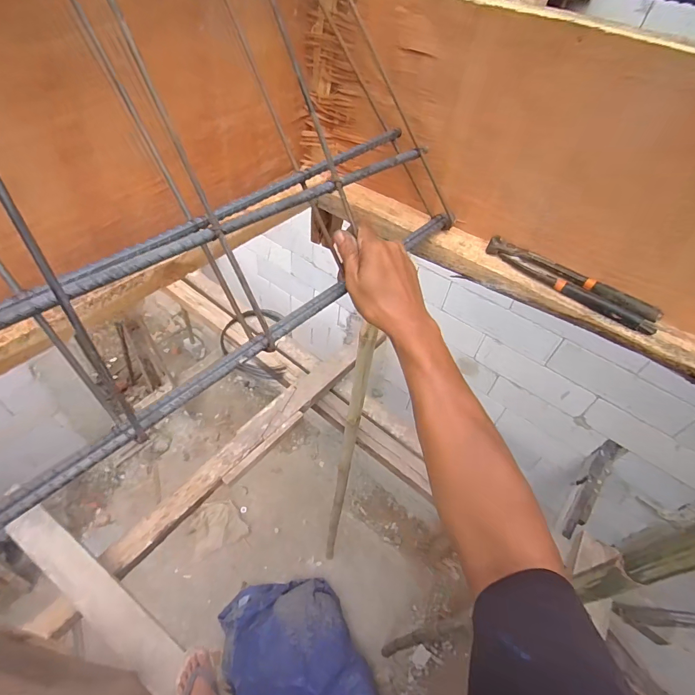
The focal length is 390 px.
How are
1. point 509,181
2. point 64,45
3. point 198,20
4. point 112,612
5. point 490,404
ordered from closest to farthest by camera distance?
point 64,45 → point 198,20 → point 509,181 → point 112,612 → point 490,404

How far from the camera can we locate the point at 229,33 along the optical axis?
437mm

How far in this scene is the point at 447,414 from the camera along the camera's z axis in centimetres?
38.2

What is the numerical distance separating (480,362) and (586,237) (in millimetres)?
1707

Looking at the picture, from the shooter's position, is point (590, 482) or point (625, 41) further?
point (590, 482)

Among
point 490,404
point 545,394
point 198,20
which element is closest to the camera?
point 198,20

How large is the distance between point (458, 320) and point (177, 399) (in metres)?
1.90

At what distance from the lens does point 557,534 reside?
170.7 centimetres

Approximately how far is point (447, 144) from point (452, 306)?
161.4cm

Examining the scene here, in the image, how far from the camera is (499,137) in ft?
1.56

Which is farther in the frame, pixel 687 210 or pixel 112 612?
pixel 112 612

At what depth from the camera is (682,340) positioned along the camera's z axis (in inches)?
18.31

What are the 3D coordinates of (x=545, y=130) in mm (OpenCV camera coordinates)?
(220, -241, 440)

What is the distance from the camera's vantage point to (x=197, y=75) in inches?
17.29

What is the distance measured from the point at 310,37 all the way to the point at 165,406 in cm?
52.3

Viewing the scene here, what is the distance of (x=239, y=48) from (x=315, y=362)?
5.309 feet

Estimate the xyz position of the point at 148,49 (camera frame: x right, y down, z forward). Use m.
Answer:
(-0.201, -0.302, 0.395)

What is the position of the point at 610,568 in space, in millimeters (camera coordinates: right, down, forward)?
(584, 490, 875)

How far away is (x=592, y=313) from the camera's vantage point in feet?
1.59

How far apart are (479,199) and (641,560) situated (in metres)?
0.80

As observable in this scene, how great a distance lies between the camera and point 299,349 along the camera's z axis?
213.0cm

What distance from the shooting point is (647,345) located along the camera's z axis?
0.46 m

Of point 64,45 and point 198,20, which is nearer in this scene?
point 64,45
